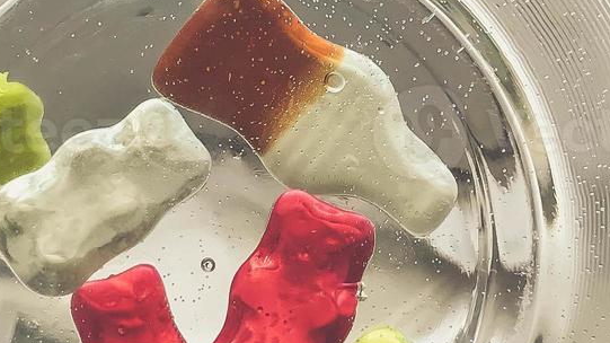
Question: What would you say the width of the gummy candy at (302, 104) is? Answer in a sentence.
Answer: The estimated width of the gummy candy at (302, 104) is 1.2 cm.

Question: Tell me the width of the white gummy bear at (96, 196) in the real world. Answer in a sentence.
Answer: The true width of the white gummy bear at (96, 196) is 1.1 cm.

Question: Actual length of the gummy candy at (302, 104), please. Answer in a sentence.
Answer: Based on the photo, the length of the gummy candy at (302, 104) is estimated at 2.8 cm.

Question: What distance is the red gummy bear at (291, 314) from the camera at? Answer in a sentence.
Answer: Seen from the camera, the red gummy bear at (291, 314) lies at a depth of 13.3 cm.

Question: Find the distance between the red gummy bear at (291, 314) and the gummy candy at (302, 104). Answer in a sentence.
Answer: Measured point to point, the red gummy bear at (291, 314) and the gummy candy at (302, 104) are 1.8 cm apart.

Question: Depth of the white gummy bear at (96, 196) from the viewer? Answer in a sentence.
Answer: The white gummy bear at (96, 196) sits 13.3 cm from the camera.

